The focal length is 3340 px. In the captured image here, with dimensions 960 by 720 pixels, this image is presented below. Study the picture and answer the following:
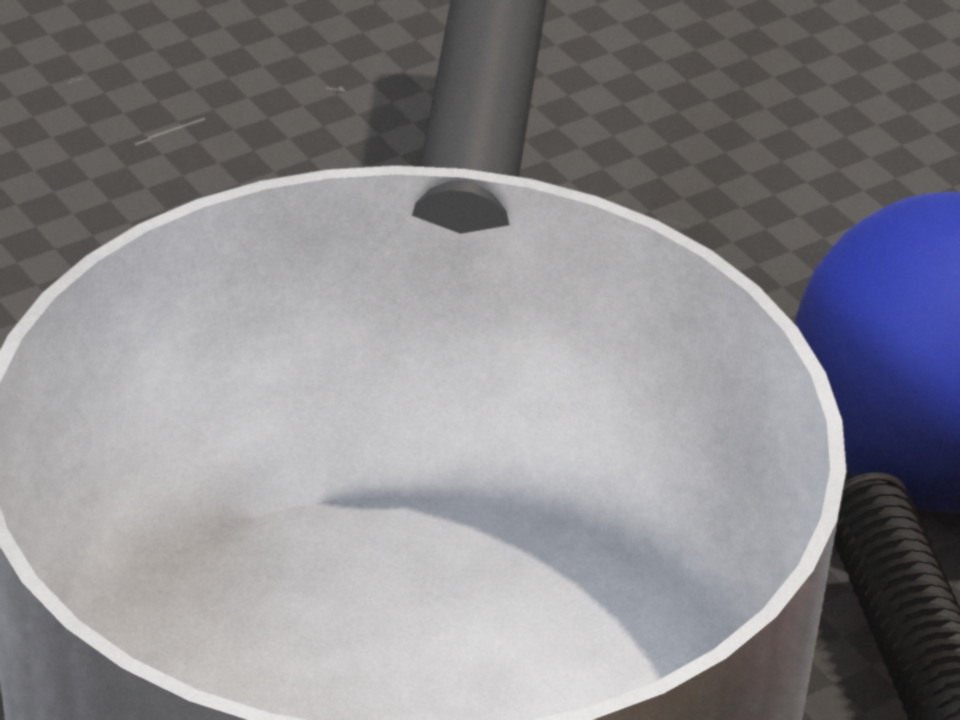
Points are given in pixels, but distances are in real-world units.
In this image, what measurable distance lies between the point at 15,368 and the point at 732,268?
0.490 feet

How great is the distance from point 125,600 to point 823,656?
0.156 meters

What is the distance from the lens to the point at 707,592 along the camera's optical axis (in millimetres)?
743

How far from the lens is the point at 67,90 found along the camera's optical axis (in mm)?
899

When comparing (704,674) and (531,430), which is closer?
(704,674)

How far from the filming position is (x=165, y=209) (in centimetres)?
86.0

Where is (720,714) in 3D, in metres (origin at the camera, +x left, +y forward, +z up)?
(-0.045, 0.618, -0.066)

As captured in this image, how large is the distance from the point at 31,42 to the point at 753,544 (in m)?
0.297

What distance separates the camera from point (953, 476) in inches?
29.31

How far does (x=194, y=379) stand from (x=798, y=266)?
18.9cm

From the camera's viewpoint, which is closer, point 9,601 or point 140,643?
point 9,601

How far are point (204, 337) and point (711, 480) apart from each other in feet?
0.375

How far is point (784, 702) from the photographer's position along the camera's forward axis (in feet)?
2.117

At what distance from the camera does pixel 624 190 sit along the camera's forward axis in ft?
2.863

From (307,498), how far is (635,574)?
0.255 ft

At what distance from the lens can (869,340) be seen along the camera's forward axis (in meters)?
0.739

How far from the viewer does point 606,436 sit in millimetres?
745

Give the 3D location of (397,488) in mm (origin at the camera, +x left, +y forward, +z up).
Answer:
(19, 771, -30)

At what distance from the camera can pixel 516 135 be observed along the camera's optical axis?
733 mm

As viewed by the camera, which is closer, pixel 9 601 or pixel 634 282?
pixel 9 601

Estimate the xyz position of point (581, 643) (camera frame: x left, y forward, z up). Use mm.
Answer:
(-22, 738, -63)
